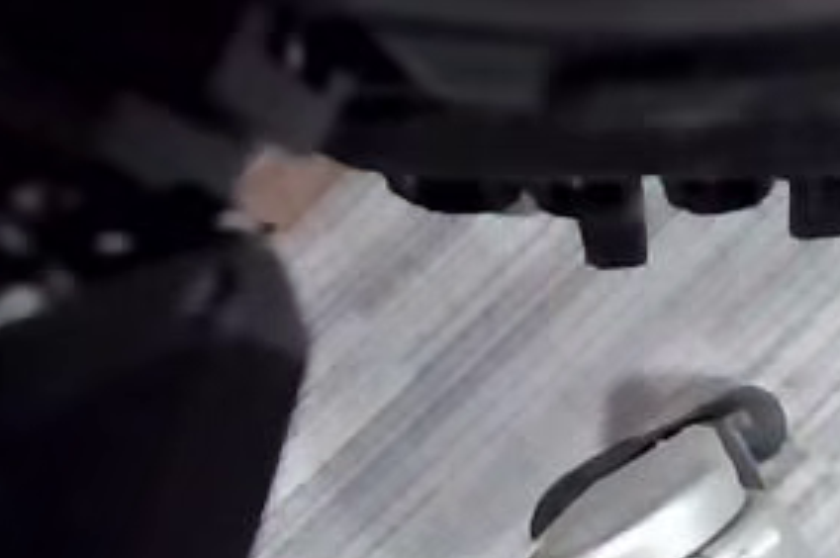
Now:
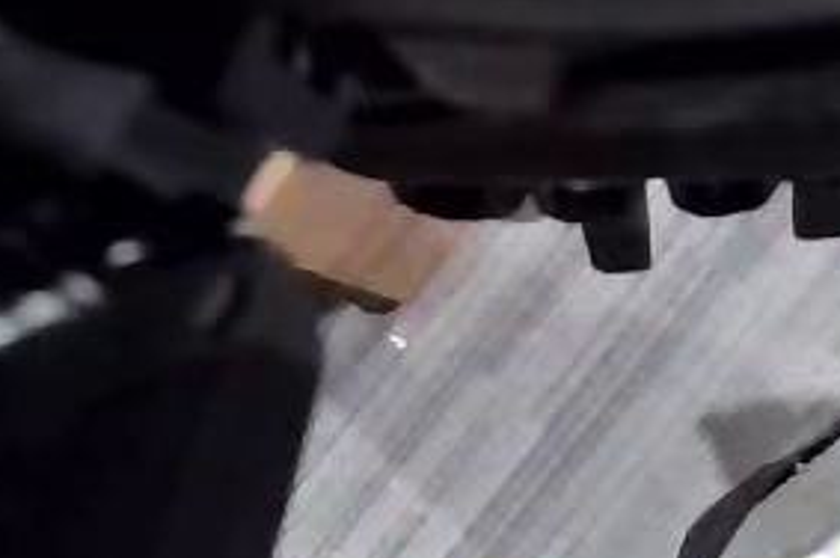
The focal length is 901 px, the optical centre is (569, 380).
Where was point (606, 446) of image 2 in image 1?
[483, 404]
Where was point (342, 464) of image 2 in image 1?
hidden
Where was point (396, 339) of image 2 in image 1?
hidden
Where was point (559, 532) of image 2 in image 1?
[426, 482]
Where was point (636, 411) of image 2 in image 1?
[516, 373]
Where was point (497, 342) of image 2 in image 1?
[386, 288]
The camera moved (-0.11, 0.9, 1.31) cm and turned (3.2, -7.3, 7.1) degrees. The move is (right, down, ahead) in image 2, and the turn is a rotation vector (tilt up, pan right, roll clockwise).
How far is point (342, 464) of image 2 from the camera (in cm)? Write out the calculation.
Match in image 1: hidden, so can't triangulate
Depth ≈ 72.2 cm
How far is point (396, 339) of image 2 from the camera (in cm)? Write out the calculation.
Match in image 1: hidden, so can't triangulate
Depth ≈ 71.6 cm
